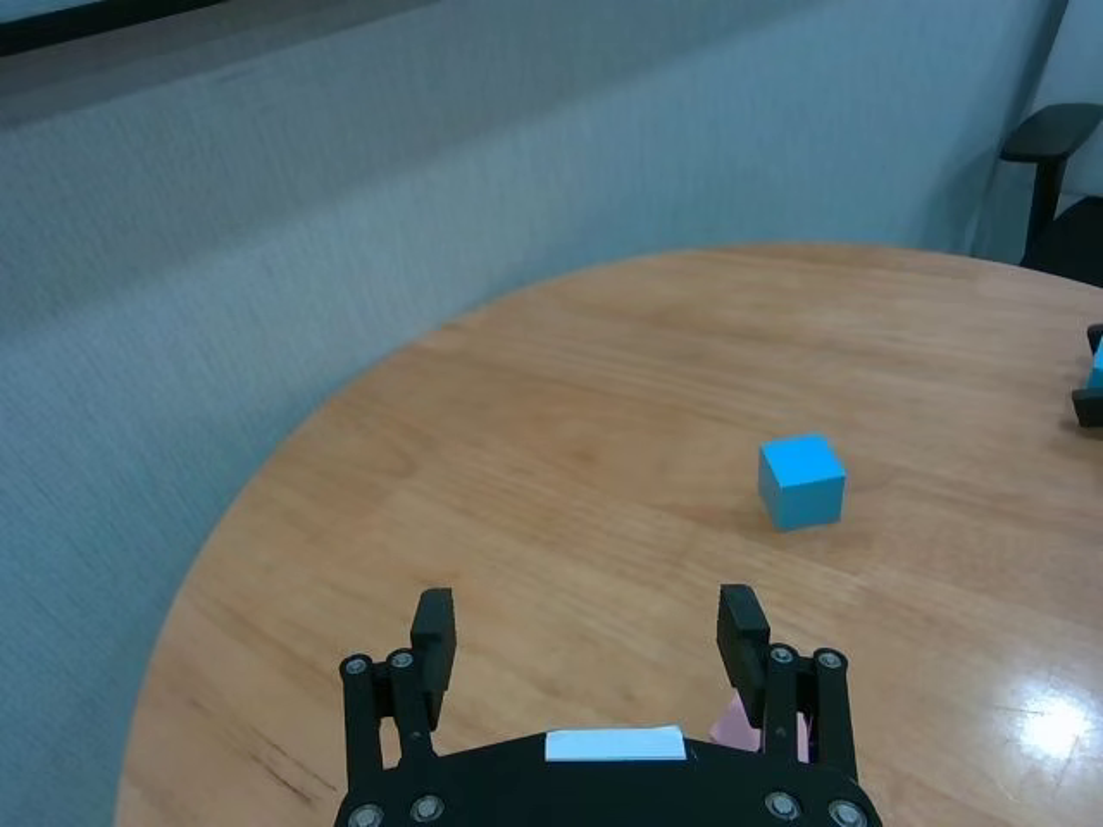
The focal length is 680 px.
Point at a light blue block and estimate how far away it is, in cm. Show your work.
Position in the image: (802, 474)
Edge pixels: (794, 438), (809, 525)
Span in the image = √((809 - 794)² + (525 - 438)²) = 88 px
Real span ≈ 4.1 cm
Depth = focal length · real span / span in the image = 680 · 4.1 / 88 = 31.7 cm
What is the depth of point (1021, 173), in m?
1.188
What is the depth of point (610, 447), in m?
0.387
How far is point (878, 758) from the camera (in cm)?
23.6
